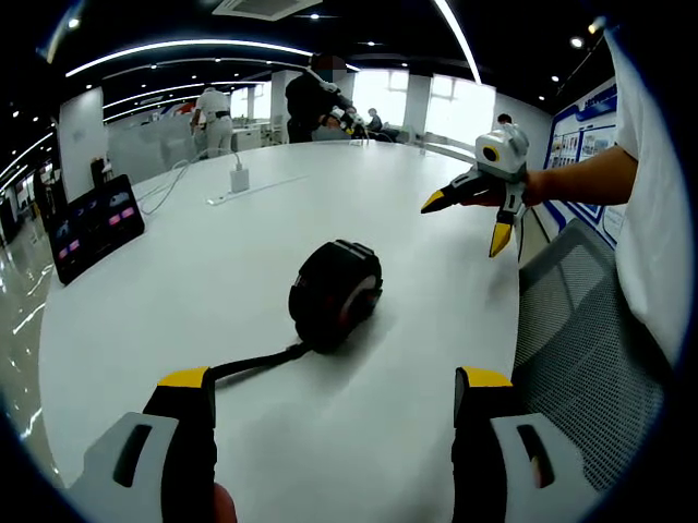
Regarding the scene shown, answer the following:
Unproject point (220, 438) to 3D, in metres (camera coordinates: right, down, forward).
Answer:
(-0.091, 0.129, 0.117)

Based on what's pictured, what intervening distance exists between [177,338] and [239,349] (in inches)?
2.87

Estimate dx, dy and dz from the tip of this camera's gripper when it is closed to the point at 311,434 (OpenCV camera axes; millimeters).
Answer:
(-26, 65, 19)

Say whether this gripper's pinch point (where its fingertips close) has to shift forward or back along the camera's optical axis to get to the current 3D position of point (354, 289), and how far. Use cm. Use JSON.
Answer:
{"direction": "forward", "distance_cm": 5.2}

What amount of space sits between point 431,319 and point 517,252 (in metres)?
0.324

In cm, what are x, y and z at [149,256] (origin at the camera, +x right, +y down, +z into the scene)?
(-31.2, -1.4, 27.6)

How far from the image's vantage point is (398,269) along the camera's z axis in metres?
0.307

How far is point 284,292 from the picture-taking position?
9.96 inches

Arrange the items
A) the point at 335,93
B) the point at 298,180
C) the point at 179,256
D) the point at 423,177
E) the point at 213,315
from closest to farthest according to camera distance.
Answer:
1. the point at 213,315
2. the point at 179,256
3. the point at 298,180
4. the point at 423,177
5. the point at 335,93

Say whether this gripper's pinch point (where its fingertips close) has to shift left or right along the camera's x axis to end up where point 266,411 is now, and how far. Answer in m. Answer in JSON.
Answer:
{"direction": "left", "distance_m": 0.062}

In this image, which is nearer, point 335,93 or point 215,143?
point 335,93

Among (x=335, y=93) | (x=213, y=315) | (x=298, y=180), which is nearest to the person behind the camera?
(x=213, y=315)

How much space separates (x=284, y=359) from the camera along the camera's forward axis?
0.596ft

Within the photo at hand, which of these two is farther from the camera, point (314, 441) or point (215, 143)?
point (215, 143)

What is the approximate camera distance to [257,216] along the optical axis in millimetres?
402

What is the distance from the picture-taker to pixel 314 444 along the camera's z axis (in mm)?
128

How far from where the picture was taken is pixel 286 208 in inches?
17.20

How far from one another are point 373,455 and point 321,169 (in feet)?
2.468

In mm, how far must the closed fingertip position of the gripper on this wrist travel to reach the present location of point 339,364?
77

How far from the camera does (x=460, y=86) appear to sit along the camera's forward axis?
3418 millimetres

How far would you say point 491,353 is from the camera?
199 millimetres

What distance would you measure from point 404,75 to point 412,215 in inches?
226.32

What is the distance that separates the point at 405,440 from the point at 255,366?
132 millimetres

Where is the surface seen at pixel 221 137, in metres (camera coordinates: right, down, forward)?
(-1.340, -1.416, 2.017)

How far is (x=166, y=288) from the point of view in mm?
232

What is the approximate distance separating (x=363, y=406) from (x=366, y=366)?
0.127 feet

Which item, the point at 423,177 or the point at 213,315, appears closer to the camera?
the point at 213,315
